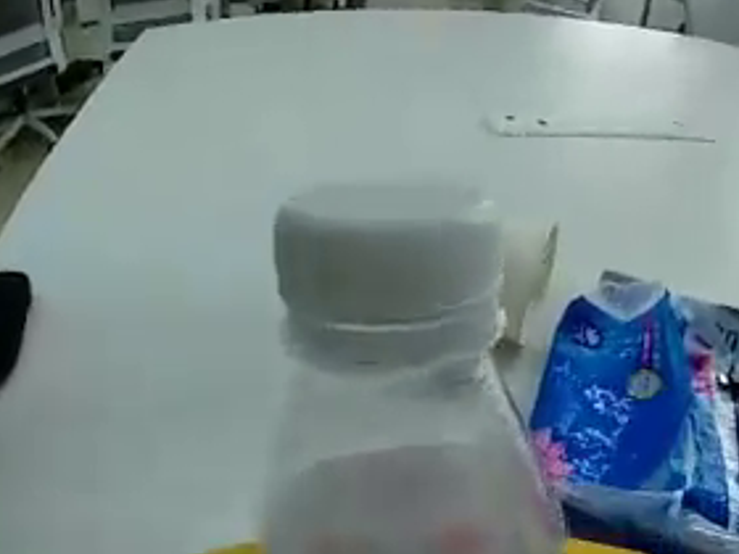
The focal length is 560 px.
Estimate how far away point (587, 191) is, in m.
0.442
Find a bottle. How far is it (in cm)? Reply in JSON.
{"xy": [413, 523], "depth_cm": 7.6}
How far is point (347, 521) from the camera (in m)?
0.076
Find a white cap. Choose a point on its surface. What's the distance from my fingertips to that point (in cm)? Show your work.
Where the fingertips would meet: at (404, 519), depth ≈ 12.4 cm
White cap: at (373, 254), depth ≈ 6.5 cm
Forward = object depth - fingertip depth = 6.5 - 12.4 = -5.9 cm
Right of the fingertips ≈ -0.2 cm
Down from the fingertips ≈ -5.6 cm
Straight-line distance = sqrt(forward^2 + right^2 + down^2) = sqrt((-5.9)^2 + (-0.2)^2 + (-5.6)^2) = 8.1 cm
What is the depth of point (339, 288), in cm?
6.7
